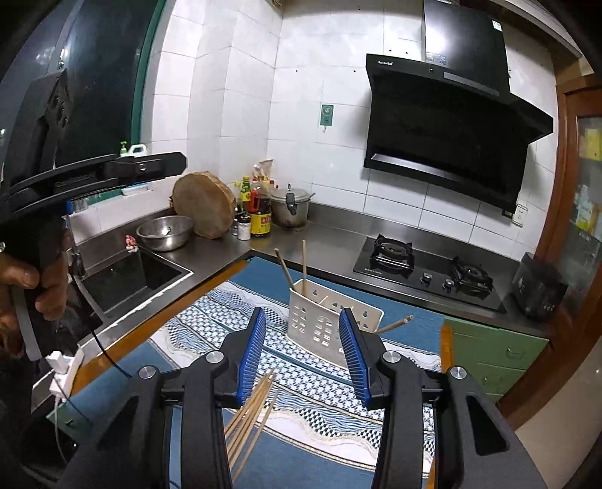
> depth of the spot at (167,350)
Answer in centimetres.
About 44.5 cm.
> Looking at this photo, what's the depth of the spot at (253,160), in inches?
About 49.6 in.
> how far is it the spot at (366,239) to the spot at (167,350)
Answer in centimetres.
About 109.3 cm.
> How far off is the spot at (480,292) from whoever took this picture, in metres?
About 0.822 m.
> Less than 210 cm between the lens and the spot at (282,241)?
Yes.
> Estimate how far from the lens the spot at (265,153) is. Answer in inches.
About 53.1 in.
